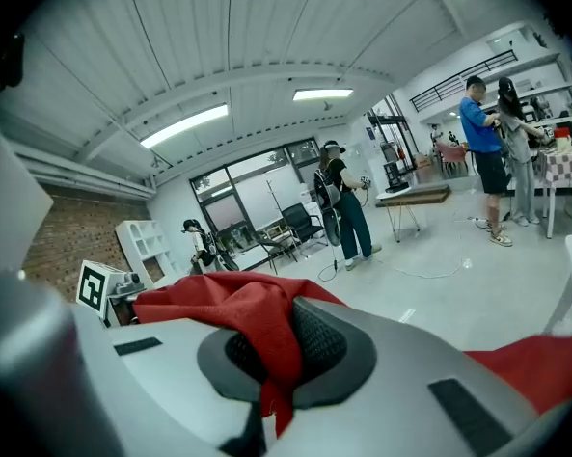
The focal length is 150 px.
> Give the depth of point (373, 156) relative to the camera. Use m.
I'd estimate 3.772 m.
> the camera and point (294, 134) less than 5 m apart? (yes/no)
yes
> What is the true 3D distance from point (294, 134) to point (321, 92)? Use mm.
They're about 1865 mm apart.
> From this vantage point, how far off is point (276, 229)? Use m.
Maybe 3.454 m.
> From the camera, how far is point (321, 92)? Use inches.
It's about 67.1 in away.
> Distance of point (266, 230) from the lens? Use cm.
Depth: 349.3 cm.
